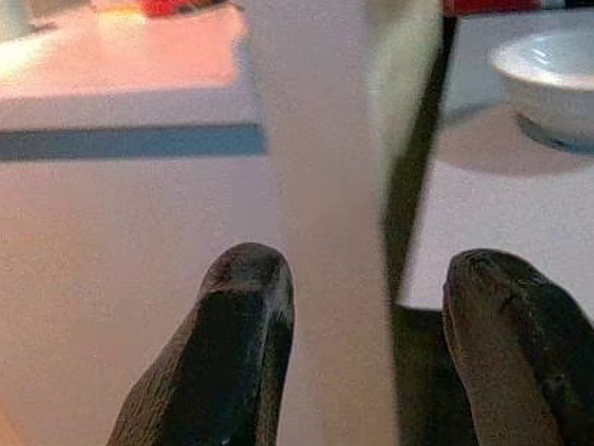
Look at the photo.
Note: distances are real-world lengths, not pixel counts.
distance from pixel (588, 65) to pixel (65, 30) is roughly 658mm
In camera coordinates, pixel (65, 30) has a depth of 798mm.
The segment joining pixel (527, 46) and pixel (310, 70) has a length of 190mm.
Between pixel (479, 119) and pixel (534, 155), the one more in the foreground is pixel (534, 155).
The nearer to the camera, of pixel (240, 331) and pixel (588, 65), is pixel (240, 331).
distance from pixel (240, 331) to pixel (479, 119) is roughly 457mm
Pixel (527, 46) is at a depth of 461mm.
